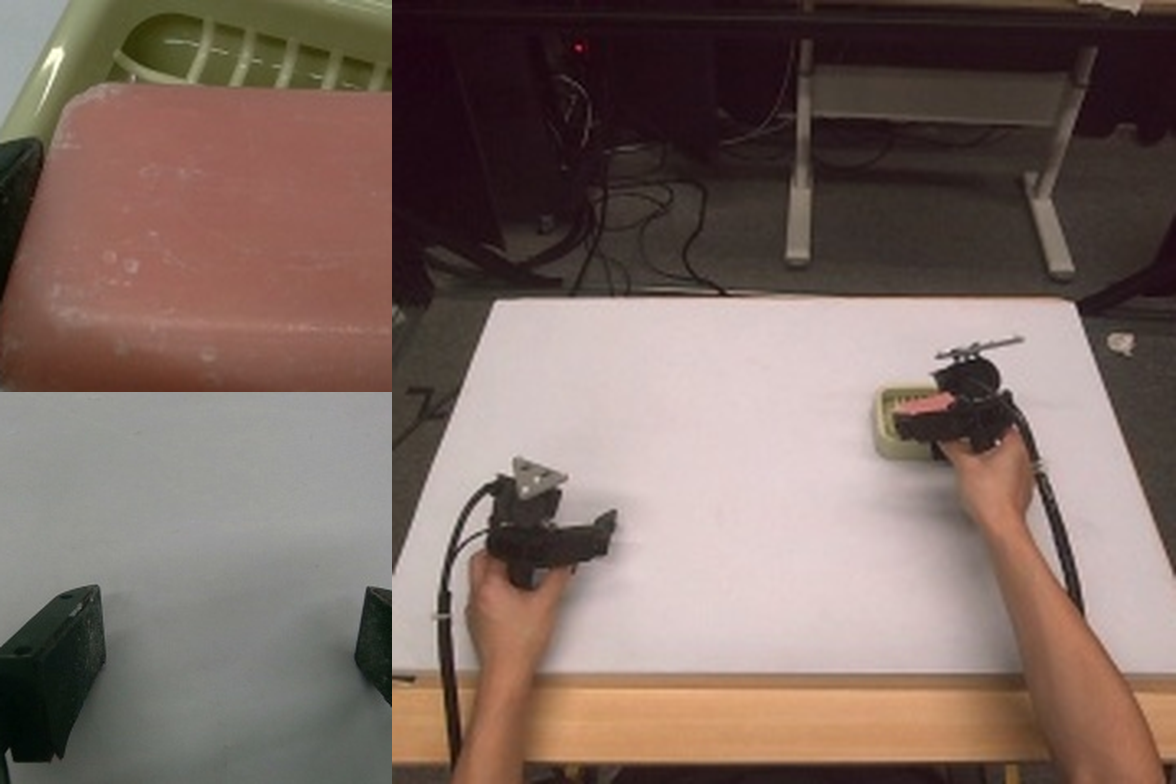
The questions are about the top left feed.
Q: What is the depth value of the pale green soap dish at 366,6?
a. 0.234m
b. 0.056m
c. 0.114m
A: c
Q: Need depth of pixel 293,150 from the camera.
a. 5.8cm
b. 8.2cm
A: b
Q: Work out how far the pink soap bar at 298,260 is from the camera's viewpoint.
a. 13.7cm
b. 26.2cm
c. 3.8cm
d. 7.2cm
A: d
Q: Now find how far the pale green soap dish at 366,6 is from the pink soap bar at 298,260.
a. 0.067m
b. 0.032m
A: a
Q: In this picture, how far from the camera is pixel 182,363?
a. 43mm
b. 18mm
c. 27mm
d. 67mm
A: d
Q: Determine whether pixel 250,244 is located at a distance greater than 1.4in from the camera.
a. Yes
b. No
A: a
